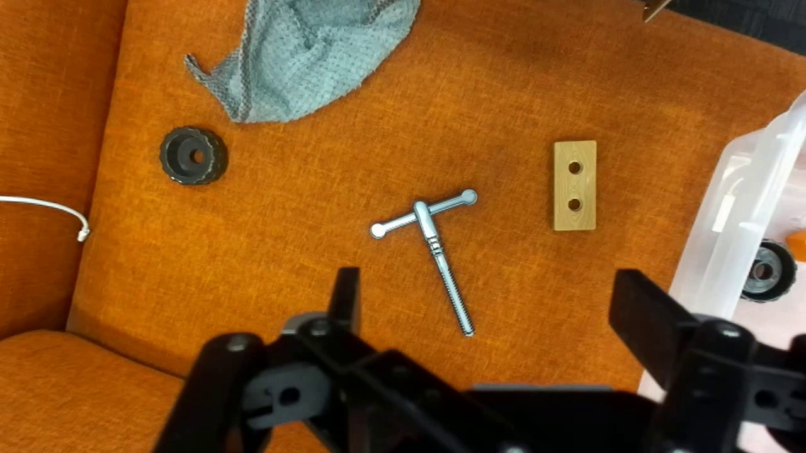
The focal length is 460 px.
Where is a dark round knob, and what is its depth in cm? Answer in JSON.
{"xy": [182, 153], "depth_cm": 49.9}
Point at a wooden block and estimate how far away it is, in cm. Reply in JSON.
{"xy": [575, 186], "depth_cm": 45.4}
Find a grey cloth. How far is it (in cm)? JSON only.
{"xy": [314, 63], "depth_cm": 45.6}
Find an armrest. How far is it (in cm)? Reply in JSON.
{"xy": [50, 94], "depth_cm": 47.3}
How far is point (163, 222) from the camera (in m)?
0.520
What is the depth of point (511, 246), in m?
0.479
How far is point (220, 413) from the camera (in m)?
0.086
